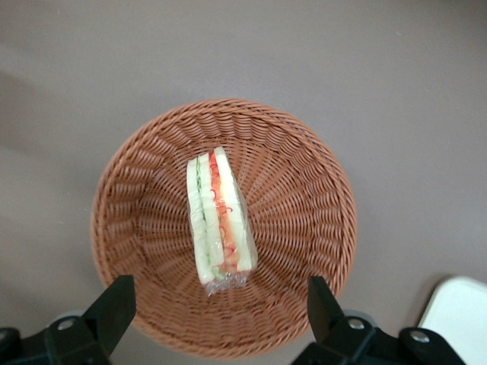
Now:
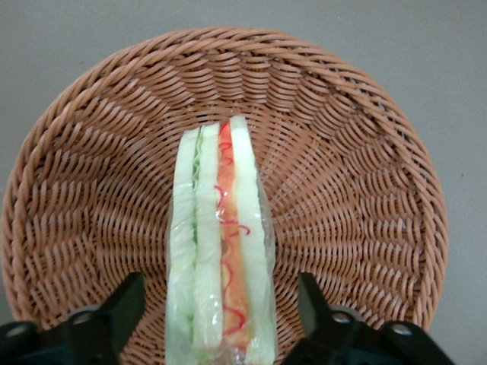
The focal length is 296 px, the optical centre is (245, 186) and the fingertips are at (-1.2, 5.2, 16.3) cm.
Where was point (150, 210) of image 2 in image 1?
[174, 213]
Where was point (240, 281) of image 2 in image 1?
[230, 233]
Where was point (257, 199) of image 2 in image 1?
[234, 192]
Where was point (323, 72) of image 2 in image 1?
[262, 116]
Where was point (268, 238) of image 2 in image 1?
[244, 212]
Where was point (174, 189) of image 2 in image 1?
[188, 195]
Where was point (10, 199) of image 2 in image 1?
[94, 216]
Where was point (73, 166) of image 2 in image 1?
[125, 193]
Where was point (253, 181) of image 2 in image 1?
[231, 183]
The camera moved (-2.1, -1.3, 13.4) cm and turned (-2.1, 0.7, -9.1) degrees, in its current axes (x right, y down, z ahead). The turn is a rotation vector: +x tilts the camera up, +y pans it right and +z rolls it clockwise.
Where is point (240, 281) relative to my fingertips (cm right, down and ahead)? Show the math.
Match in image 1: (230, 233)
Lens distortion: small
With the camera's turn undone = (230, 233) rotated by (2.1, -0.7, 9.1) degrees = (220, 219)
Parallax in y = 219 - 281 = -62 px
Pixels from centre = 219 - 186 = 33 px
Depth = (focal length * move down - pixels from centre * move ahead) / parallax = (296 * (-1.3) - 33 * 13.4) / (-62) = (-384.8 - 442.2) / (-62) = -827 / (-62) = 13.3 cm
Right of the camera = (x - centre x) * depth / focal length = (240 - 245) * 13.3 / 296 = -0.2 cm
Down from the camera = (y - centre y) * depth / focal length = (281 - 186) * 13.3 / 296 = 4.3 cm
Offset = (right, down, depth) - fingertips = (-0.2, 4.3, 13.3) - (-1.2, 5.2, 16.3) = (1.0, -0.9, -3.0) cm
Between the fingers? maybe
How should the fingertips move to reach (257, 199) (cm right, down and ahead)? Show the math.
Match in image 1: (234, 192)
Lens distortion: small
With the camera's turn undone = (234, 192) rotated by (2.1, -0.7, 9.1) degrees = (230, 179)
Parallax in x = 230 - 257 = -27 px
Pixels from centre = 230 - 245 = -15 px
Depth = (focal length * move right - pixels from centre * move ahead) / parallax = (296 * (-2.1) - (-15) * 13.4) / (-27) = (-621.6 - (-201)) / (-27) = -420.6 / (-27) = 15.6 cm
Right of the camera = (x - centre x) * depth / focal length = (257 - 245) * 15.6 / 296 = 0.6 cm
Down from the camera = (y - centre y) * depth / focal length = (199 - 186) * 15.6 / 296 = 0.7 cm
Offset = (right, down, depth) - fingertips = (0.6, 0.7, 15.6) - (-1.2, 5.2, 16.3) = (1.8, -4.5, -0.7) cm
Between the fingers? no
